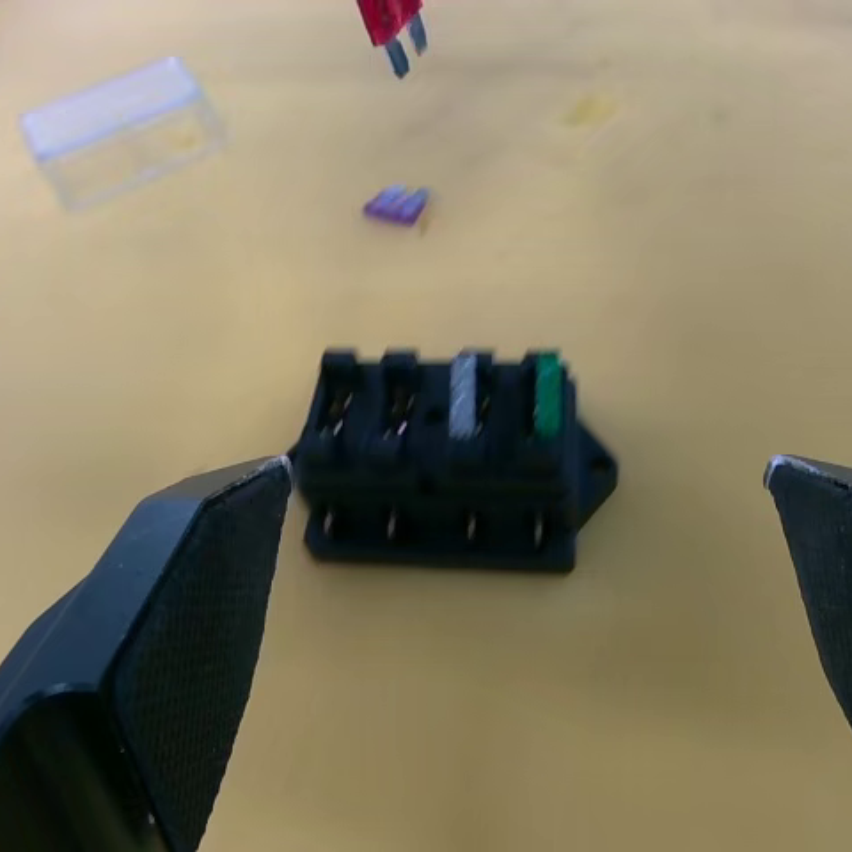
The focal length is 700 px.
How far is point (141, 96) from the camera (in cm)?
26.3
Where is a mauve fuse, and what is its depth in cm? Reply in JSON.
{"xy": [394, 205], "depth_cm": 24.5}
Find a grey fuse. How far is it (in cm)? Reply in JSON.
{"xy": [464, 394], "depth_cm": 15.1}
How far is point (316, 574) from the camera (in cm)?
17.1
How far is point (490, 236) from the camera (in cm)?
23.0
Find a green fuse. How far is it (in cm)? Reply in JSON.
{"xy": [549, 394], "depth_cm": 14.7}
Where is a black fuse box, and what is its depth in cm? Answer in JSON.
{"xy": [444, 467], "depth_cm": 15.0}
